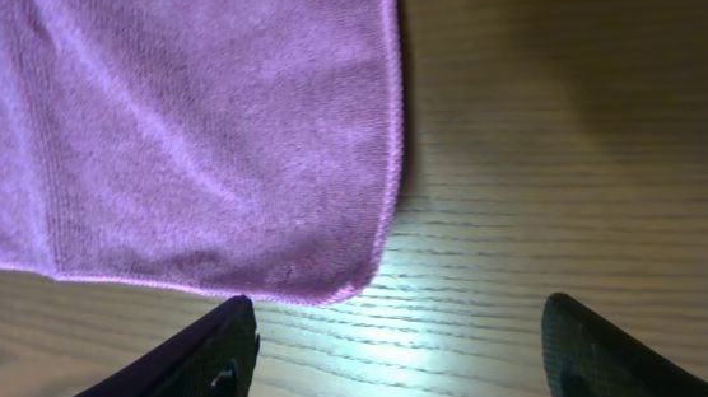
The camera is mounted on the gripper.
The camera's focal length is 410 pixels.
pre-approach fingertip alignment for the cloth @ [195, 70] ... Left 77 mm, then up 42 mm.
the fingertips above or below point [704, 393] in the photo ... Above.
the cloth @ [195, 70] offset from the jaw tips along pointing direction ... 89 mm.
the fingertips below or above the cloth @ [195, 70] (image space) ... Below.
